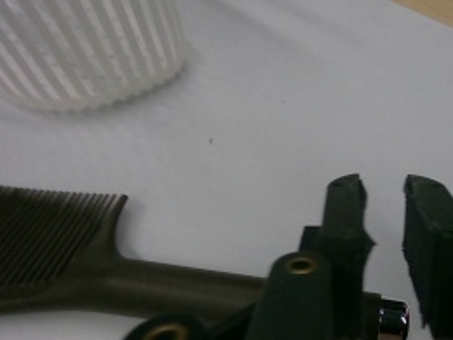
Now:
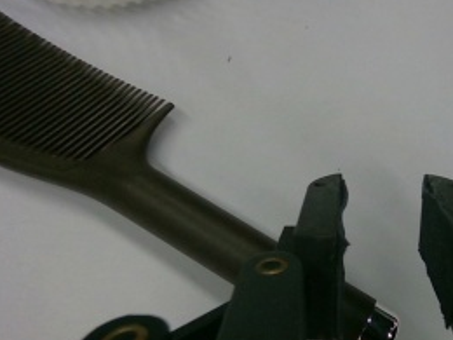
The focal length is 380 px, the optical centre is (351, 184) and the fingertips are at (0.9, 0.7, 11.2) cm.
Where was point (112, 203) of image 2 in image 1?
[99, 306]
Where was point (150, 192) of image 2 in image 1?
[137, 278]
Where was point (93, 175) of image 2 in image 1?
[70, 286]
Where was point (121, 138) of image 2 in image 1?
[87, 243]
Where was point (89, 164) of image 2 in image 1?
[63, 278]
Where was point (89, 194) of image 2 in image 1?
[73, 307]
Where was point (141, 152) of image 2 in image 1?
[112, 248]
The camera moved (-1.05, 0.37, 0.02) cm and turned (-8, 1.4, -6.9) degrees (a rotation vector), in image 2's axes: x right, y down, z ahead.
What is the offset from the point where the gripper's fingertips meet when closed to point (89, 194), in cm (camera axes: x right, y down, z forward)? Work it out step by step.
In image 1: (73, 307)
Lens distortion: small
Corrected for the turn = (73, 307) rotated by (8, -1.4, 6.9) degrees = (57, 218)
Parallax in x = 57 - 89 = -32 px
Pixels from centre = 57 - 351 = -294 px
Depth = (focal length × move right - pixels from centre × move ahead) / parallax = (380 × (-1.05) - (-294) × 0.02) / (-32) = (-399 - (-5.88)) / (-32) = -393.12 / (-32) = 12.3 cm
Right of the camera = (x - centre x) × depth / focal length = (89 - 351) × 12.3 / 380 = -8.5 cm
Down from the camera = (y - centre y) × depth / focal length = (194 - 184) × 12.3 / 380 = 0.3 cm
From the fingertips = (right, down, depth) - fingertips = (-8.5, 0.3, 12.3) - (0.9, 0.7, 11.2) = (-9.4, -0.4, 1.1) cm
Would closing now pinch that exact spot? no
